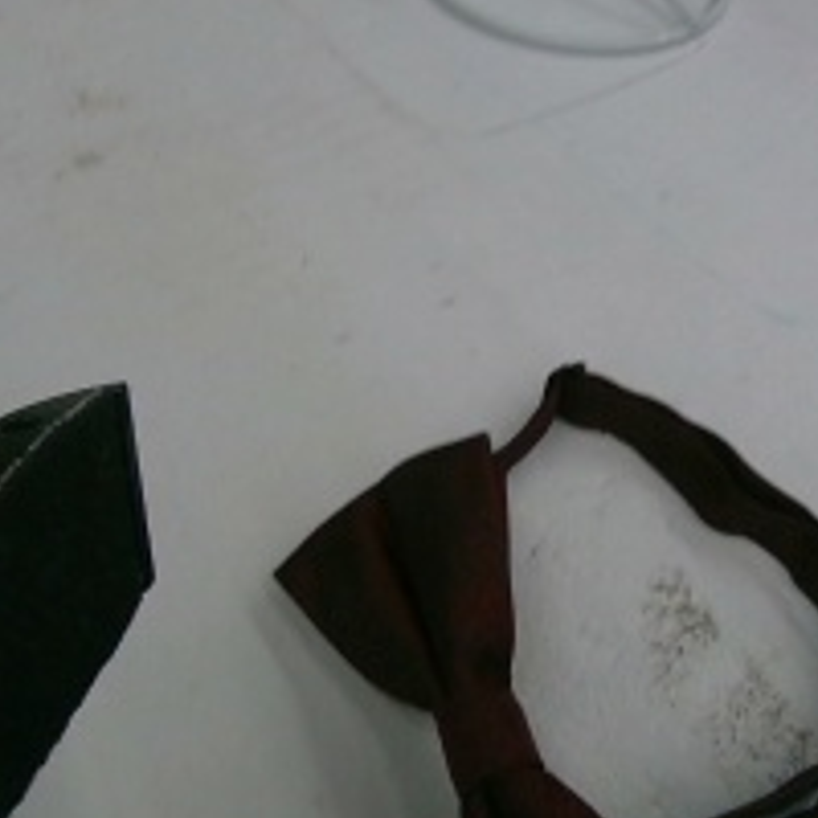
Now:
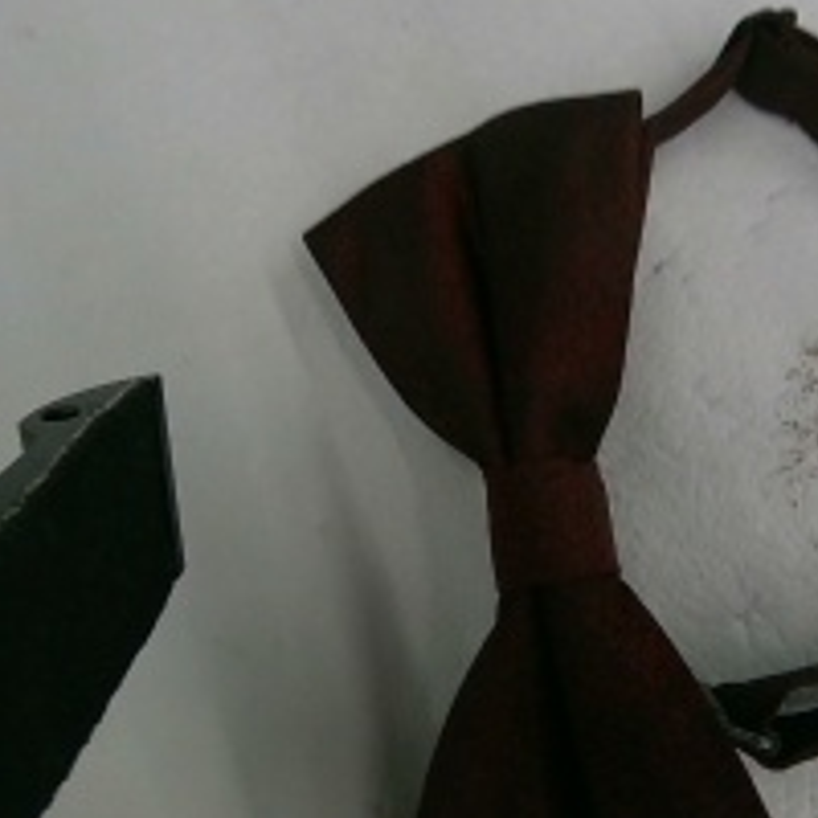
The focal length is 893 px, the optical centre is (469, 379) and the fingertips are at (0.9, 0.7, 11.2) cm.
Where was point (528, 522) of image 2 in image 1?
[470, 736]
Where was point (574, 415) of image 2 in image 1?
[487, 652]
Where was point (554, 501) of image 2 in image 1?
[484, 716]
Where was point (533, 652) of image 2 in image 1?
out of view
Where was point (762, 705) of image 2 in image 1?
out of view
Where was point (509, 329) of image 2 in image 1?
[432, 609]
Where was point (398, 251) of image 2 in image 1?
[343, 569]
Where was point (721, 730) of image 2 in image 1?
out of view
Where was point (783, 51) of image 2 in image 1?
[583, 388]
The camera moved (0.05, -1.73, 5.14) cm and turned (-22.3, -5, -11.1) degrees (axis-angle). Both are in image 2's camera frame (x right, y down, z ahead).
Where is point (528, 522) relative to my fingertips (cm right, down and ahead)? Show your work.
In image 1: (470, 736)
Lens distortion: small
Without the rotation = (470, 736) rotated by (22.3, 5, 11.1) degrees = (514, 374)
Shift in y = 374 - 522 = -148 px
Pixels from centre = 374 - 379 = -5 px
Depth = (focal length * move down - pixels from centre * move ahead) / shift = (893 * (-1.73) - (-5) * 5.14) / (-148) = (-1544.89 - (-25.7)) / (-148) = -1519.19 / (-148) = 10.3 cm
Right of the camera = (x - centre x) * depth / focal length = (528 - 469) * 10.3 / 893 = 0.7 cm
Down from the camera = (y - centre y) * depth / focal length = (522 - 379) * 10.3 / 893 = 1.6 cm
Offset = (right, down, depth) - fingertips = (0.7, 1.6, 10.3) - (0.9, 0.7, 11.2) = (-0.2, 0.9, -0.9) cm
Between the fingers? yes
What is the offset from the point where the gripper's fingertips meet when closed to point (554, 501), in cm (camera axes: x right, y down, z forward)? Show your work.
In image 1: (484, 716)
Lens distortion: small
Without the rotation = (484, 716) rotated by (22.3, 5, 11.1) degrees = (531, 360)
Shift in y = 360 - 501 = -141 px
Pixels from centre = 360 - 379 = -19 px
Depth = (focal length * move down - pixels from centre * move ahead) / shift = (893 * (-1.73) - (-19) * 5.14) / (-141) = (-1544.89 - (-97.66)) / (-141) = -1447.23 / (-141) = 10.3 cm
Right of the camera = (x - centre x) * depth / focal length = (554 - 469) * 10.3 / 893 = 1.0 cm
Down from the camera = (y - centre y) * depth / focal length = (501 - 379) * 10.3 / 893 = 1.4 cm
Offset = (right, down, depth) - fingertips = (1.0, 1.4, 10.3) - (0.9, 0.7, 11.2) = (0.1, 0.7, -0.9) cm
Between the fingers? yes
